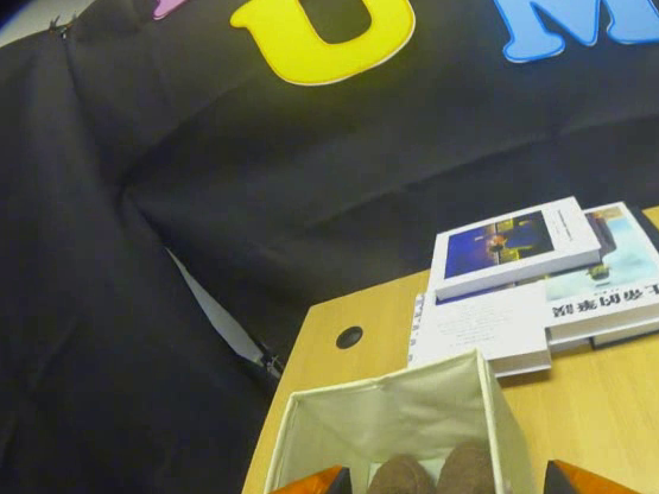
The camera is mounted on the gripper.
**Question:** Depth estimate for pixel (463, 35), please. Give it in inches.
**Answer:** 22.8 inches.

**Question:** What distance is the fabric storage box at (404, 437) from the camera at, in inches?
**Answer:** 13.4 inches.

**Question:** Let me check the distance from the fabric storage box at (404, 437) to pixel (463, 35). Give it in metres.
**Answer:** 0.721 metres.

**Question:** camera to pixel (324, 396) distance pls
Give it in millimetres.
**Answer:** 333 millimetres.

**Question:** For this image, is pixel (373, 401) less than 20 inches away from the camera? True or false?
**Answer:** True.

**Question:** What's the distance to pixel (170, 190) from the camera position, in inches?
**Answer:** 34.1 inches.

